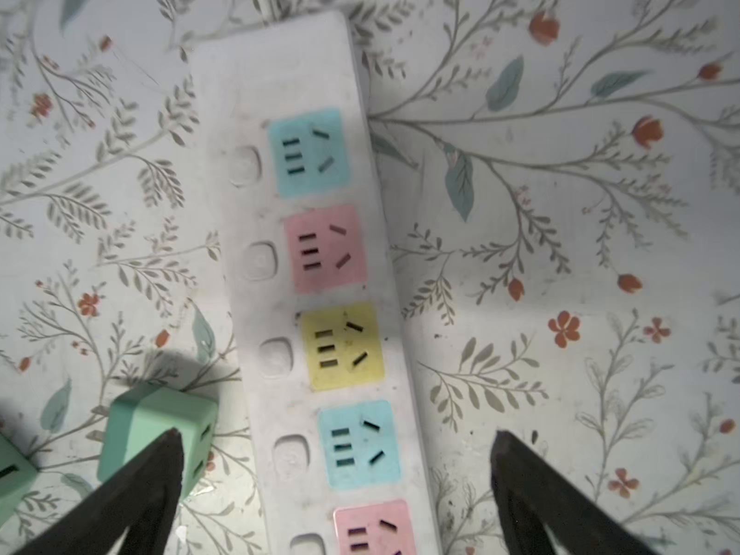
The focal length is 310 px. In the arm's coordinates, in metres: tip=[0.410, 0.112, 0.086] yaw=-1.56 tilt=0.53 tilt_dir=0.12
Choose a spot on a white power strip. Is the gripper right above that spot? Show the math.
White power strip: pixel (246, 216)
Going straight down, the gripper lands at: (340, 395)
Gap right in the image ≈ -0.044 m
Gap up in the image ≈ 0.076 m
Image right, in the arm's axes = (cos(yaw), sin(yaw)) = (cos(-1.56), sin(-1.56)) = (0.011, -1.000)
Image up, in the arm's axes = (-sin(yaw), cos(yaw)) = (1.000, 0.011)
Move = gap right × image right + gap up × image up = -0.044 × (0.011, -1.000) + 0.076 × (1.000, 0.011) = (0.076, 0.045) m
Target = tip + move = (0.410, 0.112) + (0.076, 0.045) = (0.486, 0.157) m
Length of the move = √(0.076² + 0.045²) = 0.088 m
Lined up (within 0.02 m)? 0.088 ≥ 0.02, so no
